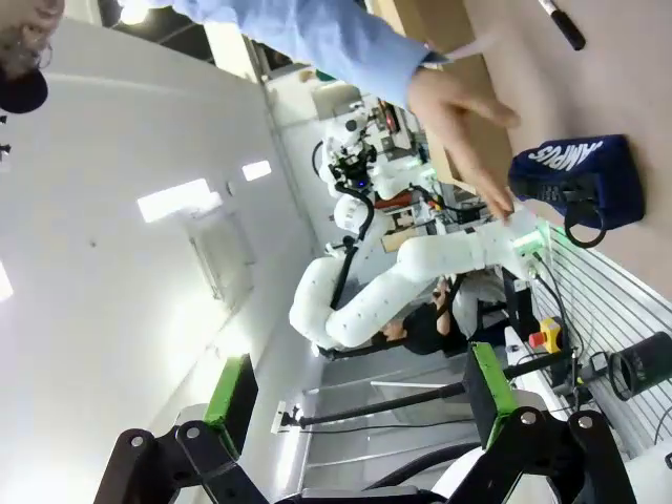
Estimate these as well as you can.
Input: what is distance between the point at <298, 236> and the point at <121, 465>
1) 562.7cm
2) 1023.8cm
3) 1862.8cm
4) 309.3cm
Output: 1
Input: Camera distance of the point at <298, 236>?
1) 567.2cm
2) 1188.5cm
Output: 1
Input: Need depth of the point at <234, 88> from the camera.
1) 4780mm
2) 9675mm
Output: 1
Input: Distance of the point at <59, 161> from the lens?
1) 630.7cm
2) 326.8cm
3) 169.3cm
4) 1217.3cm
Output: 3
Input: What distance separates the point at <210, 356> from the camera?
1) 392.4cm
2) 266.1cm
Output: 2
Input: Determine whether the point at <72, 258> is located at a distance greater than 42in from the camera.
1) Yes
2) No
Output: 1
